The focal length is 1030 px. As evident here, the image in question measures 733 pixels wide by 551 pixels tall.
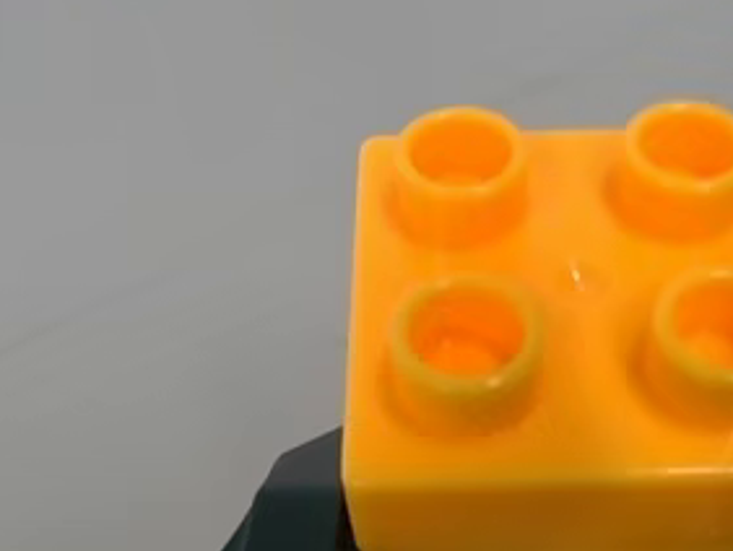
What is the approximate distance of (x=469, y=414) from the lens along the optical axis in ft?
0.214

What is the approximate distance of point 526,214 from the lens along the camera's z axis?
78mm

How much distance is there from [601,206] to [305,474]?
0.030 meters

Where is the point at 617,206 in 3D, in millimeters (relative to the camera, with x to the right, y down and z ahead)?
(19, -5, 77)

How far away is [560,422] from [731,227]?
0.84 inches

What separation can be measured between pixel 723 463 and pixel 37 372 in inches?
6.87

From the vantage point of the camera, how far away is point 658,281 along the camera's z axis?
7.3 cm

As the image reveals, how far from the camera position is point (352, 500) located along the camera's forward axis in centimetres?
6.7

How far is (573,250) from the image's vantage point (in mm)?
76

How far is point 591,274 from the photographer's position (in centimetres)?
7.4

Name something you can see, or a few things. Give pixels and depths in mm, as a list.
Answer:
- orange-yellow cube [593, 380]: 68 mm

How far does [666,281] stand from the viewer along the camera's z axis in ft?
0.239

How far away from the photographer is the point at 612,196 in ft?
0.256

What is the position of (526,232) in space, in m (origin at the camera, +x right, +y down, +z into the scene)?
(0.012, -0.003, 0.077)
